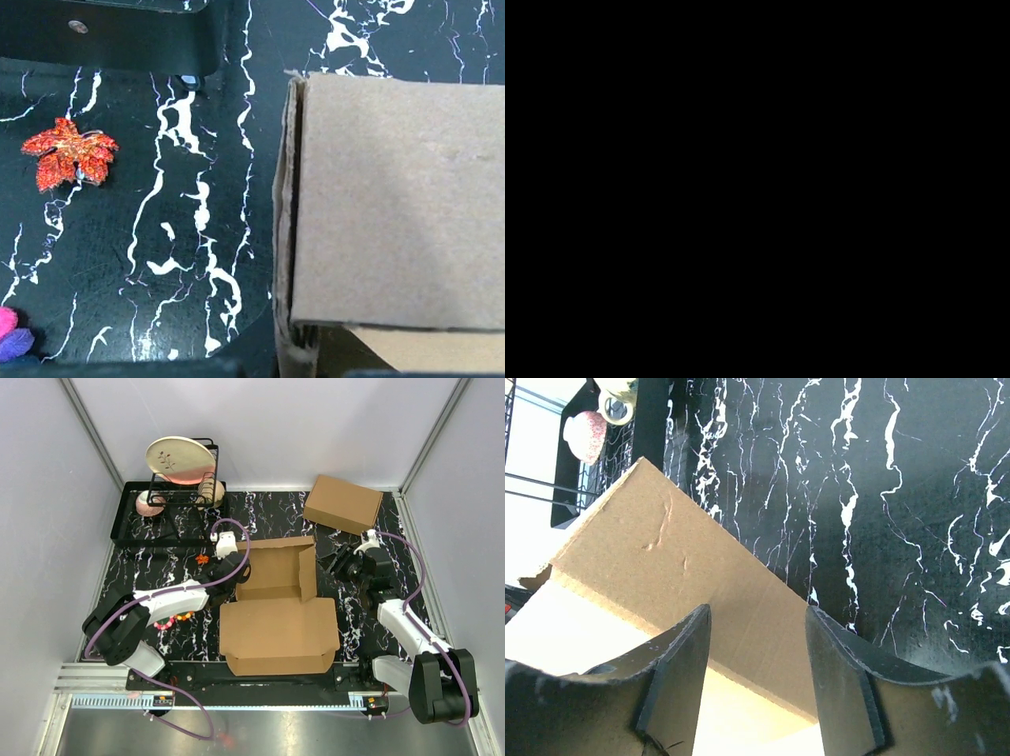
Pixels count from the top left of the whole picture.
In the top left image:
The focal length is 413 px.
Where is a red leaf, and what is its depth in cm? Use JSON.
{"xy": [70, 151], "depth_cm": 22.1}
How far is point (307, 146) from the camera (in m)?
0.073
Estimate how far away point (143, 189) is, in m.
0.230
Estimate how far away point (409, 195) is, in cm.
6.8
